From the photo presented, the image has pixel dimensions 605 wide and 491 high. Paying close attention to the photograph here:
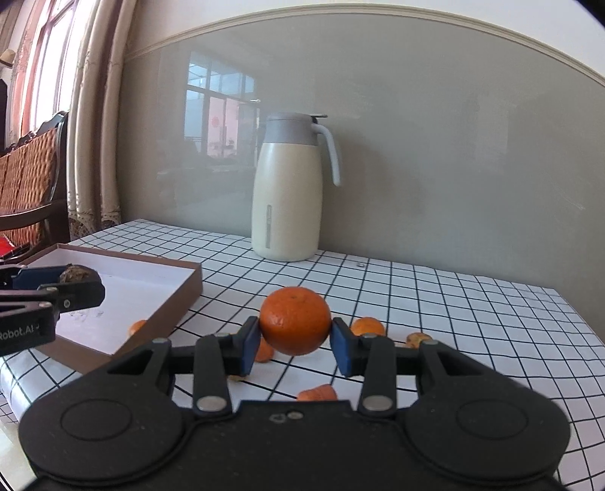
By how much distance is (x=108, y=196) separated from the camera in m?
0.705

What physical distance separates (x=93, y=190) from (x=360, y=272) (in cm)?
79.0

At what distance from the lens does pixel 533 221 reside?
0.439m

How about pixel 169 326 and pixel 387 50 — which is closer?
pixel 169 326

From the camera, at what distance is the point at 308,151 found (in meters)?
0.467

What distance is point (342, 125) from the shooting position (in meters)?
0.523

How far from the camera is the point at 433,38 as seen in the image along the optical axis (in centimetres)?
39.5

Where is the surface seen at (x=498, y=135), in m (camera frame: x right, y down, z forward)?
(0.408, -0.246, 0.419)

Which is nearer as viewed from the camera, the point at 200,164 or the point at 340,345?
the point at 340,345

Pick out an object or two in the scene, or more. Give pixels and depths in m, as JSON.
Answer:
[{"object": "box", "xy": [166, 306], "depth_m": 0.282}]

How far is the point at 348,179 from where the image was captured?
55.4 centimetres

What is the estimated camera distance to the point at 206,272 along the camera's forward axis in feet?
1.497

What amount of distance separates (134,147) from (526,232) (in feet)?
3.464

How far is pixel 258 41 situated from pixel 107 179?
1.886 feet

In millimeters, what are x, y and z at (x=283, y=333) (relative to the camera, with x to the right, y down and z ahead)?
(-6, 36, 131)

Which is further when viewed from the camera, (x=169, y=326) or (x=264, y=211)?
(x=264, y=211)

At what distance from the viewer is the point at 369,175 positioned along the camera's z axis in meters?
0.537

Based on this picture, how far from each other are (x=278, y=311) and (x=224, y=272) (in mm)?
348
